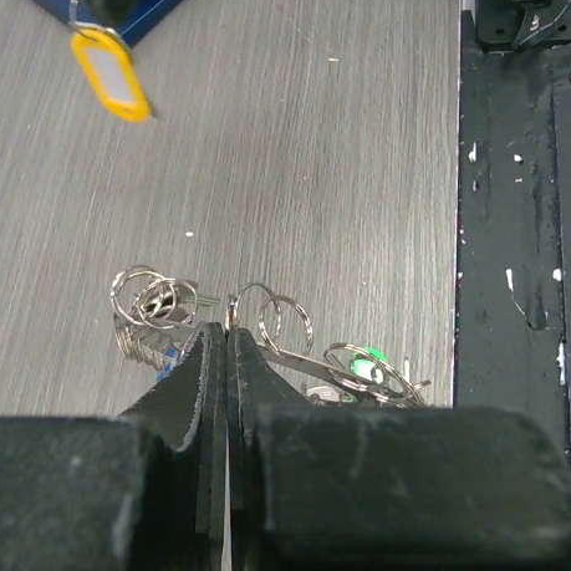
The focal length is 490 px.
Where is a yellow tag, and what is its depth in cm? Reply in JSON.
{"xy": [101, 51], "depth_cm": 17.9}
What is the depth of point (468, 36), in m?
0.373
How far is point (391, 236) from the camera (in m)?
0.335
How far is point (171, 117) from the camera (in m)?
0.415
